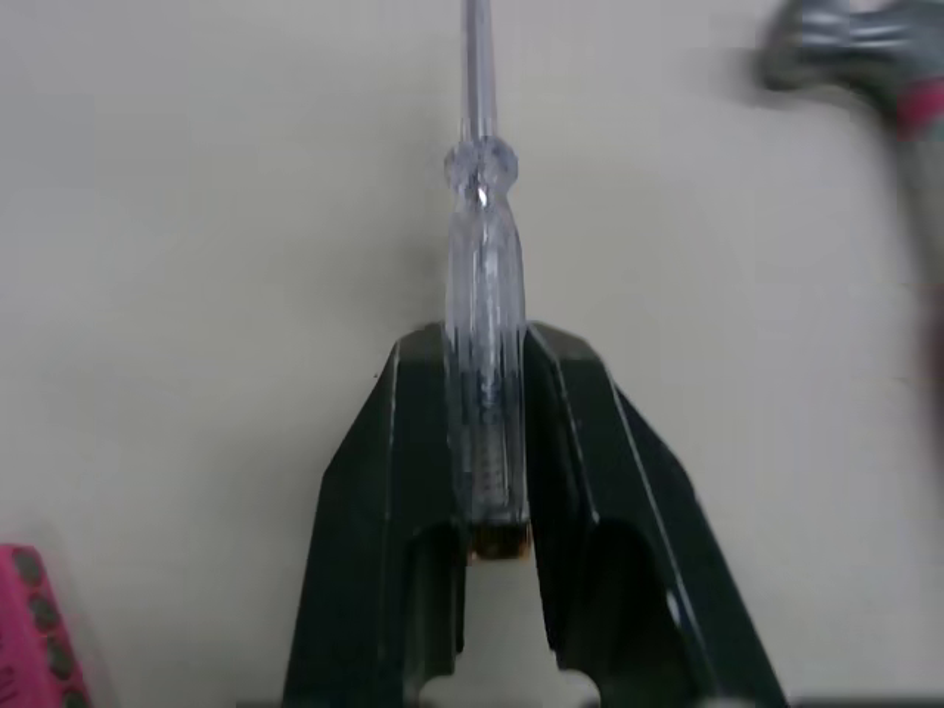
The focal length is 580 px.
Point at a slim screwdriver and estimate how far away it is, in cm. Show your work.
Location: (484, 266)
Opposite edges: (447, 280), (522, 279)
Size in pixels = √((522 − 447)² + (280 − 279)²) = 75 px
True size ≈ 1.3 cm
Distance from the camera = focal length × true size / size in pixels = 580 × 1.3 / 75 = 10.1 cm
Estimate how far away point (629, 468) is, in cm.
6.2
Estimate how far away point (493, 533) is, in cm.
8.2
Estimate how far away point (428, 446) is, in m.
0.063
